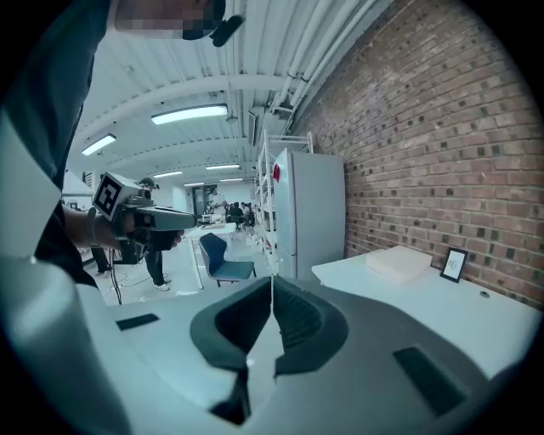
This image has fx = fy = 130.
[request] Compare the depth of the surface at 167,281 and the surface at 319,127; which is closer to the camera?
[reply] The surface at 319,127.
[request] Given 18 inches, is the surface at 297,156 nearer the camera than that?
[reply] No.
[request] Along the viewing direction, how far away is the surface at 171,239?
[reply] 8.2 inches.
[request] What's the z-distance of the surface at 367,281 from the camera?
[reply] 18.4 inches.
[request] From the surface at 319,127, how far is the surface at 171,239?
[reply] 70.6 inches.
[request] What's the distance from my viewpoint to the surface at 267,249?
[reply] 97.1 inches.
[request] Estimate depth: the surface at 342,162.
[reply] 39.5 inches.
